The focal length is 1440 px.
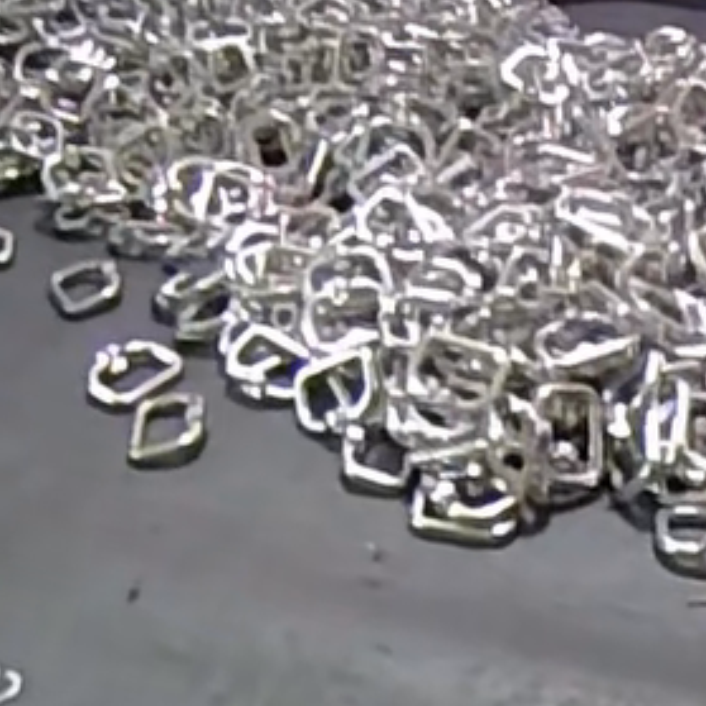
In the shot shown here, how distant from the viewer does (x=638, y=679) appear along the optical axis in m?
0.253

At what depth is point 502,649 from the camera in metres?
0.259

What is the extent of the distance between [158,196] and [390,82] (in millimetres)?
76

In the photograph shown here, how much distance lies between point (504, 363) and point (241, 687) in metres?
0.090

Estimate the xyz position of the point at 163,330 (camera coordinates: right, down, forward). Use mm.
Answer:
(-47, -6, 365)

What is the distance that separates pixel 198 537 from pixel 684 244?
134 mm

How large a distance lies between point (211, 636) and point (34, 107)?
232 mm

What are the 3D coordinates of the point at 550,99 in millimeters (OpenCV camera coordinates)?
(57, -73, 405)

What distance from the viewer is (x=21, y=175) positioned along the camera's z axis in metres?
0.434

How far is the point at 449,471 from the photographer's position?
29.9 centimetres

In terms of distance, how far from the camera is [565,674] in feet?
0.830

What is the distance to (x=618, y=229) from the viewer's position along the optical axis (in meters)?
0.340

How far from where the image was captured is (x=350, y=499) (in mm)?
306

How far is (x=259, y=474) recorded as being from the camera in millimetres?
316

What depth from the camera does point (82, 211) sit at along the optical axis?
1.352 ft

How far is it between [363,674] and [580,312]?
98mm

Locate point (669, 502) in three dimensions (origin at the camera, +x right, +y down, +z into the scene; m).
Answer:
(0.065, 0.030, 0.294)
